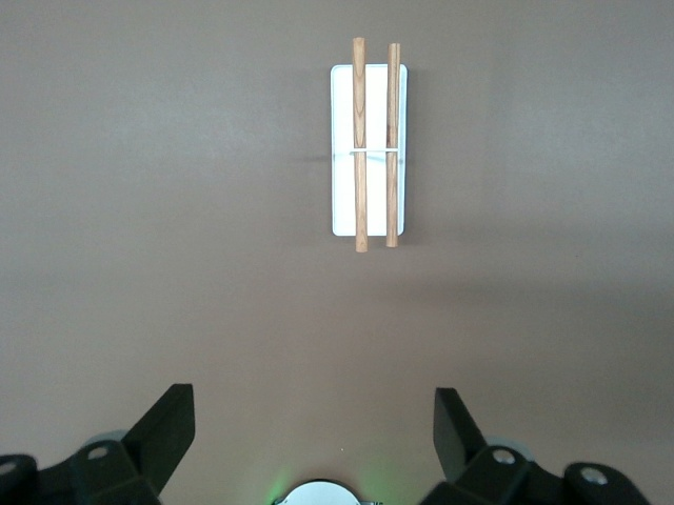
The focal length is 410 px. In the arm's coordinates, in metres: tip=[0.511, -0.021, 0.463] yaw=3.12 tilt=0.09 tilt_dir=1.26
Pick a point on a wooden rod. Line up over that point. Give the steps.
Wooden rod: at (394, 47)
Going straight down, the gripper lands at: (341, 245)
Offset right in the picture ≈ 0.070 m
Offset up in the picture ≈ 0.248 m
Picture right, in the arm's axes = (cos(yaw), sin(yaw)) = (cos(3.12), sin(3.12)) = (-1.000, 0.022)
Picture up, in the arm's axes = (-sin(yaw), cos(yaw)) = (-0.022, -1.000)
Move = offset right · picture right + offset up · picture up = 0.070 · (-1.000, 0.022) + 0.248 · (-0.022, -1.000) = (-0.075, -0.246) m
New position = tip + move = (0.511, -0.021) + (-0.075, -0.246) = (0.436, -0.267) m
Distance to move = √((-0.075)² + (-0.246)²) = 0.257 m
Already lined up (within 0.02 m)? 0.257 ≥ 0.02, so no
